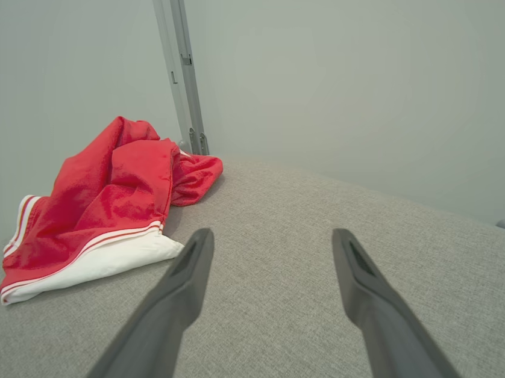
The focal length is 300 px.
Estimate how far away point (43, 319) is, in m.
0.261
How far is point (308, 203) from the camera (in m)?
0.380
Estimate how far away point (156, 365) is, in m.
0.064
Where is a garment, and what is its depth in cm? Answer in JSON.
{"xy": [89, 236], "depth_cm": 30.5}
